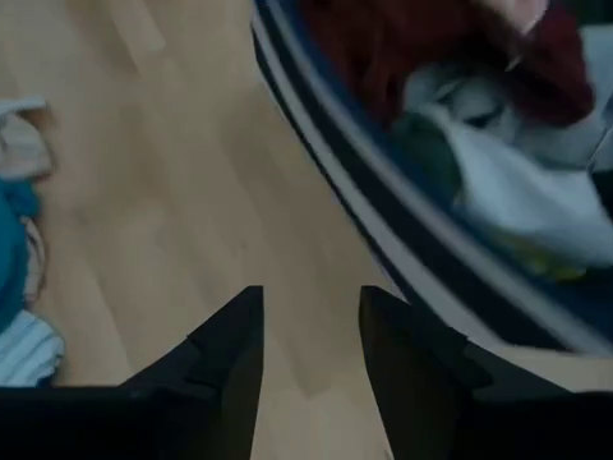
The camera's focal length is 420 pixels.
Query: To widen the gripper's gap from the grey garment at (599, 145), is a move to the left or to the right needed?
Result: left
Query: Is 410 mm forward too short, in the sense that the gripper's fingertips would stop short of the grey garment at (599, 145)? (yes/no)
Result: no
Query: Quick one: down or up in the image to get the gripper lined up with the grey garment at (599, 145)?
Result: up
